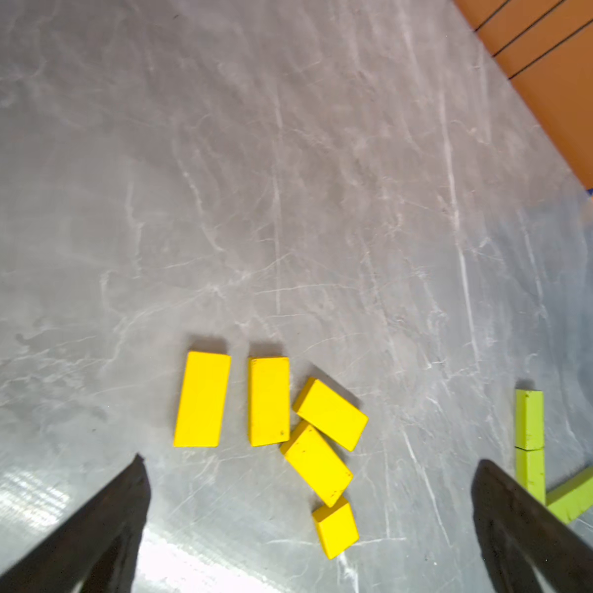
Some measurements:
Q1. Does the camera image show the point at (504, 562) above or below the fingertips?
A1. below

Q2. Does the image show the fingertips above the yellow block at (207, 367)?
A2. no

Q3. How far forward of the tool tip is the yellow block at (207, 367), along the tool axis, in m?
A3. about 0.12 m

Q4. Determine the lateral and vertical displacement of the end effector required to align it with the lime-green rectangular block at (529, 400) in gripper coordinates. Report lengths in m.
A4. 0.24 m to the right, 0.18 m down

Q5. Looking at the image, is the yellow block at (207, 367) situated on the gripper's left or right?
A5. left

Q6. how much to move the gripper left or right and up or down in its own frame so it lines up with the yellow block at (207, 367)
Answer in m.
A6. 0.07 m to the left, 0.06 m down

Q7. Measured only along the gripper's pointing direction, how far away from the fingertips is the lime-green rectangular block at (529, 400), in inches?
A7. about 9 in

